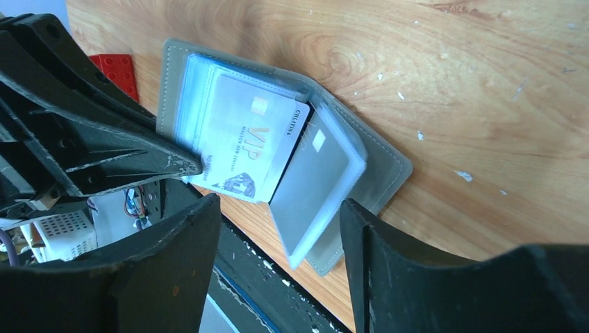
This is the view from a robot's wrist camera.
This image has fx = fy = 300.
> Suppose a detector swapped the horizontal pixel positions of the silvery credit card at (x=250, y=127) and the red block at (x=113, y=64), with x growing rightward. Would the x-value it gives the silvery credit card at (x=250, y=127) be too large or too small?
too small
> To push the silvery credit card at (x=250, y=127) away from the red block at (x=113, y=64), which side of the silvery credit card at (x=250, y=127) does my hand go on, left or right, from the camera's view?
left
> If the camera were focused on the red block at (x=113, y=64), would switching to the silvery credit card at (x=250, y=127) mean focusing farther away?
no
